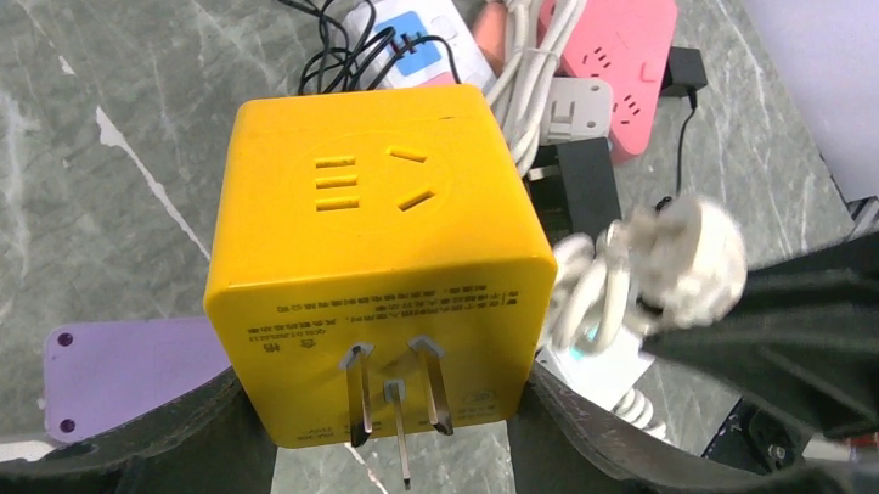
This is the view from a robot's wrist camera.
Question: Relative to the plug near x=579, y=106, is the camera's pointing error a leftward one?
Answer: Yes.

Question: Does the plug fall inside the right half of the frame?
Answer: Yes.

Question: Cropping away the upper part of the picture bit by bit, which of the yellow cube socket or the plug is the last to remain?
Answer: The yellow cube socket.

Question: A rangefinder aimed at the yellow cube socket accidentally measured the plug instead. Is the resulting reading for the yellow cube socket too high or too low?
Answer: Too high.

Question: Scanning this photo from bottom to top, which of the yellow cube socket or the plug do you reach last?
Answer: The plug.

